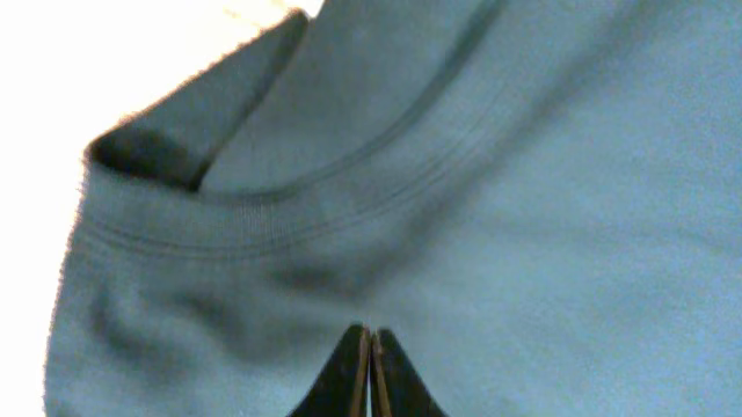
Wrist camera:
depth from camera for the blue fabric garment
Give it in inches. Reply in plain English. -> Close to 5.8 inches.
